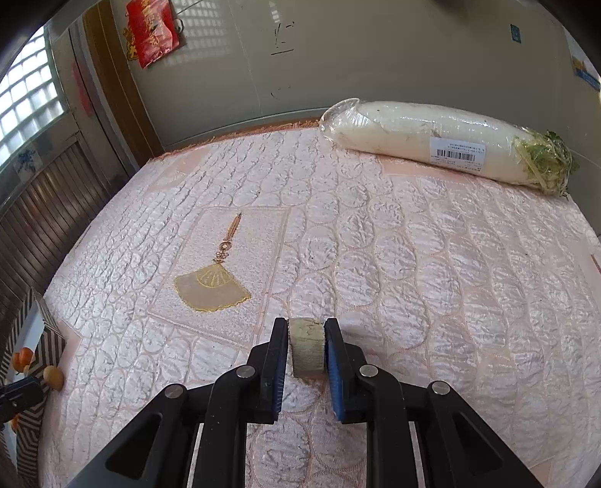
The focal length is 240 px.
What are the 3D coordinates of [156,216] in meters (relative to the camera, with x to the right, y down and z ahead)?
(-0.188, -0.040, 0.267)

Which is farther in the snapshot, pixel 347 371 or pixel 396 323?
pixel 396 323

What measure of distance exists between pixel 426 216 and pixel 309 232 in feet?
0.32

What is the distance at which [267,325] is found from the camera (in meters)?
0.14

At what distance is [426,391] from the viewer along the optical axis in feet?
0.20

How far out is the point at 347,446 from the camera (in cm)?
7.9

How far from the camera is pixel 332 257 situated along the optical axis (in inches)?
6.47

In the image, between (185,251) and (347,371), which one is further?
(185,251)

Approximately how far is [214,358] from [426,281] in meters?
0.14

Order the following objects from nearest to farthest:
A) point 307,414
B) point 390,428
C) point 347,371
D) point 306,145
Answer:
point 390,428
point 347,371
point 307,414
point 306,145

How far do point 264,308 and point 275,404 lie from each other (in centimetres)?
8.4

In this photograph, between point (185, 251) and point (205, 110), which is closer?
point (185, 251)

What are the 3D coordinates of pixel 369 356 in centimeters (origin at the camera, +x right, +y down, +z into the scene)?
(3.7, 5.9, 11.1)

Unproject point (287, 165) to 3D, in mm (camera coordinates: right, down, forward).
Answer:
(-16, -97, 279)

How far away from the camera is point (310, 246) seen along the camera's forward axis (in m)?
0.18

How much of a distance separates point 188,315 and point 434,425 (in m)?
0.16

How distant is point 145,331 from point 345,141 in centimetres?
27.6

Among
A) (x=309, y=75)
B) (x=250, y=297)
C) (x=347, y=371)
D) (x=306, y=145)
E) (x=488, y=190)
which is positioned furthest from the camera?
(x=309, y=75)

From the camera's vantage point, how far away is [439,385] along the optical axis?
60 millimetres

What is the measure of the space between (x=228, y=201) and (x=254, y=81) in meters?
0.41

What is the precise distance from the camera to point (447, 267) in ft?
0.45

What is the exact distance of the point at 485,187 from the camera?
0.605 feet

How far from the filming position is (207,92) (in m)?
0.50
